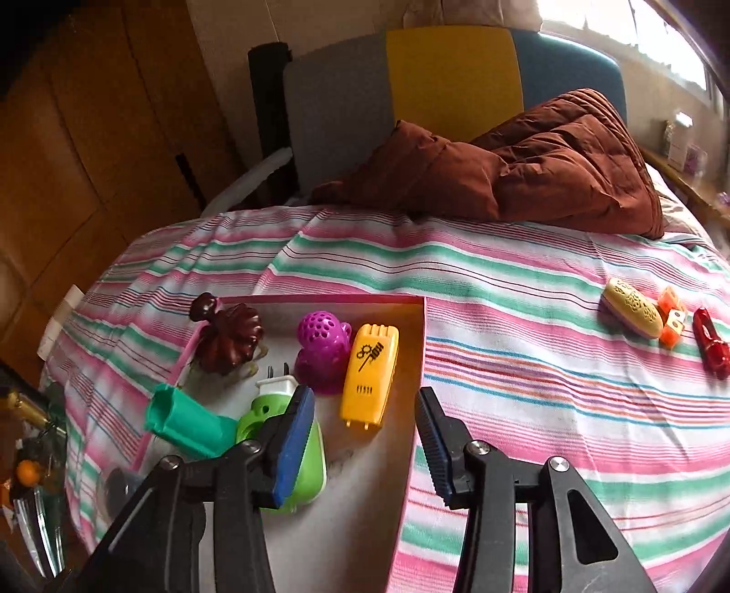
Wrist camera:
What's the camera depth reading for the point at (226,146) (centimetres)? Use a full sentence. Measured from the camera, the point at (226,146) is 106.3 cm away.
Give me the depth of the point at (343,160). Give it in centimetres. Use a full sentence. Judging by eye, the point at (343,160) is 81.5 cm from the camera.
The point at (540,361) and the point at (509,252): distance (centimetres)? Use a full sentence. A straight line from the point at (540,361) to the point at (509,252) would be 12.5 cm long.
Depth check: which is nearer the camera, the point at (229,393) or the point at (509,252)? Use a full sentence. The nearer to the camera, of the point at (229,393) and the point at (509,252), is the point at (229,393).
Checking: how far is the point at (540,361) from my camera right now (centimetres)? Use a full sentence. The point at (540,361) sits 16.8 cm from the camera.
